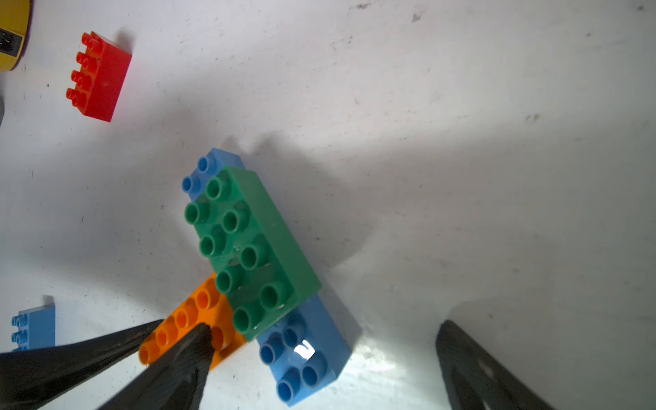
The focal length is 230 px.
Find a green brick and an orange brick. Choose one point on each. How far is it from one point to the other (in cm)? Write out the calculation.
Green brick: pixel (267, 281), depth ≈ 9.0 cm
Orange brick: pixel (206, 308), depth ≈ 9.8 cm
Gap across the image ≈ 3.1 cm
Depth gap = 9.8 - 9.0 = 0.8 cm
Total distance = sqrt(gap across the image^2 + depth gap^2) = sqrt(3.1^2 + 0.8^2) = 3.2 cm
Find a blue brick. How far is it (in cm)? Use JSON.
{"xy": [190, 182], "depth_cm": 13.1}
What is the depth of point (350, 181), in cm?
11.6
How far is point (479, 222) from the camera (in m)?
0.094
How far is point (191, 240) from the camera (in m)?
0.166
